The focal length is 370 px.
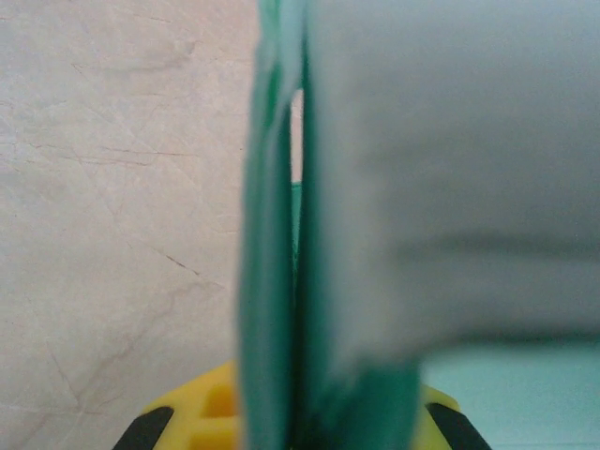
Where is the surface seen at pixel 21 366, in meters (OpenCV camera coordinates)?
(-0.099, 0.051, 0.132)

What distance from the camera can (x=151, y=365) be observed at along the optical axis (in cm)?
15.5

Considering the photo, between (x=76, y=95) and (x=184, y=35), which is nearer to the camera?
(x=76, y=95)

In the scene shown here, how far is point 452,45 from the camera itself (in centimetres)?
16.9

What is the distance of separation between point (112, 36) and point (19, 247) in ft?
0.41

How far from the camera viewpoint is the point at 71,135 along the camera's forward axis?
16.9 cm

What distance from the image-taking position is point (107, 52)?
193 millimetres

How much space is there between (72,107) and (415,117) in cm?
15.9

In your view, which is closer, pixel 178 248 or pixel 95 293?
pixel 95 293

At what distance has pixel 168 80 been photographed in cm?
20.8

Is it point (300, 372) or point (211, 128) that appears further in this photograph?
point (211, 128)

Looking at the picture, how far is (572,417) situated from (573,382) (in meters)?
0.01

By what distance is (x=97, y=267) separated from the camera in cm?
15.6

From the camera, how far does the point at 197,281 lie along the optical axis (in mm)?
178

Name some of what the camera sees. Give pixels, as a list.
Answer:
- card (422, 187)

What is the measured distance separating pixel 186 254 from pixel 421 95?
132 millimetres

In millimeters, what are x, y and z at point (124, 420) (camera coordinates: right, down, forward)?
(-67, 76, 143)

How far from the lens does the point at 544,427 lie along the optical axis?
0.13 meters
